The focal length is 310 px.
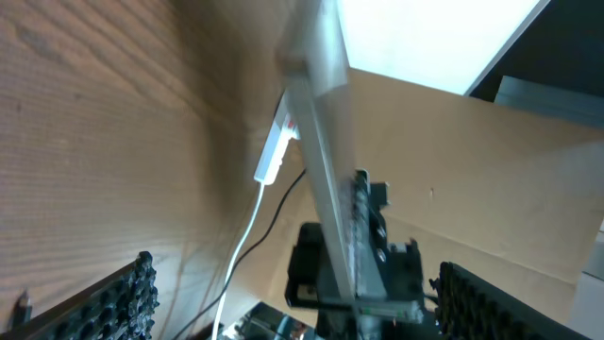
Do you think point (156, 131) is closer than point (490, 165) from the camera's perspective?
Yes

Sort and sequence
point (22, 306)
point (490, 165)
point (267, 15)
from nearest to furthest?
1. point (22, 306)
2. point (267, 15)
3. point (490, 165)

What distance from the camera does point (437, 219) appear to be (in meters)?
0.865

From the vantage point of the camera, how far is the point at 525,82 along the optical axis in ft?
2.780

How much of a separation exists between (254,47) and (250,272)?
0.542m

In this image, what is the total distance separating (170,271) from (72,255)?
172 mm

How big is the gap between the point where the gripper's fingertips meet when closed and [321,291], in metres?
0.131

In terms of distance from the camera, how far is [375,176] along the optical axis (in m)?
0.933

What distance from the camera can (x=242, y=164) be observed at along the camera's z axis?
1.739 feet

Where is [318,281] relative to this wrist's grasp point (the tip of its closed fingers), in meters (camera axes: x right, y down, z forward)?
(0.011, 0.045, 0.121)

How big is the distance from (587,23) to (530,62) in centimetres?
15.8

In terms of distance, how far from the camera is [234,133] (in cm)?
47.0

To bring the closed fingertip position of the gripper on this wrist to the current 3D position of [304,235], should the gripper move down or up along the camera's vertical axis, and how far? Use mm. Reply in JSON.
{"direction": "down", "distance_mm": 21}

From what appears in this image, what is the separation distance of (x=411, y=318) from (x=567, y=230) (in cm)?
82.2

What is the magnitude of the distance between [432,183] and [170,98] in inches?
30.19

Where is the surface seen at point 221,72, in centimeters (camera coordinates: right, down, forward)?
(-10.4, -12.3, 38.4)

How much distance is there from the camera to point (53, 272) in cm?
26.0

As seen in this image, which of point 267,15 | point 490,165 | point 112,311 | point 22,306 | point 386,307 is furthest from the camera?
point 490,165

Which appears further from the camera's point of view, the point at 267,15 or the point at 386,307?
the point at 267,15

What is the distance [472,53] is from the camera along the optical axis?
2.269 feet

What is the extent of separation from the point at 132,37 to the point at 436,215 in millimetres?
837

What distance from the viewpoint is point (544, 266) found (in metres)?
0.778

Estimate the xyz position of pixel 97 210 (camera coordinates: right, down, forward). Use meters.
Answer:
(-0.191, 0.036, 0.280)

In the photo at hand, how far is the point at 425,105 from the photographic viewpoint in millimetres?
922

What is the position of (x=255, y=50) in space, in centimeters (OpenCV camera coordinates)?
(-7.1, -17.4, 44.4)

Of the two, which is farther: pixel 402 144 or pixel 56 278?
pixel 402 144

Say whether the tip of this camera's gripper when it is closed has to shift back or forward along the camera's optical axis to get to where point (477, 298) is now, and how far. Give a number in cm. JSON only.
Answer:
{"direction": "back", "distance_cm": 2.2}
